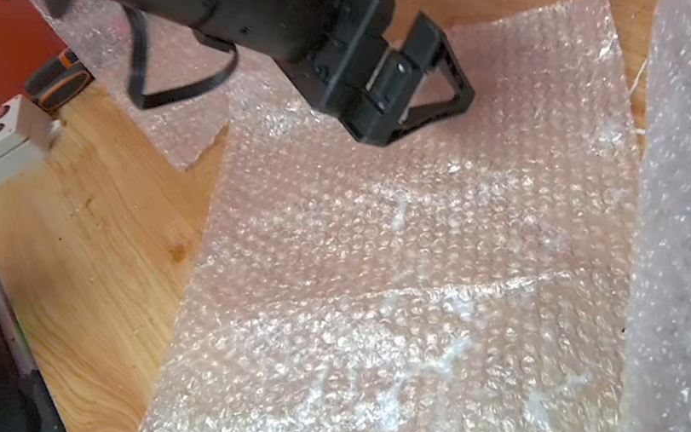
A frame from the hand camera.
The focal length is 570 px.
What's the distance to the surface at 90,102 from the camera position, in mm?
Approximately 627 millimeters.

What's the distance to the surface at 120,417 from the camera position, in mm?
Approximately 400 millimeters.

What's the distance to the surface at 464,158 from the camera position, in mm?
Approximately 366 millimeters.

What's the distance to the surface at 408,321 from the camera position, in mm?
Approximately 329 millimeters.

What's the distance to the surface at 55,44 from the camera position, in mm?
Approximately 725 millimeters.

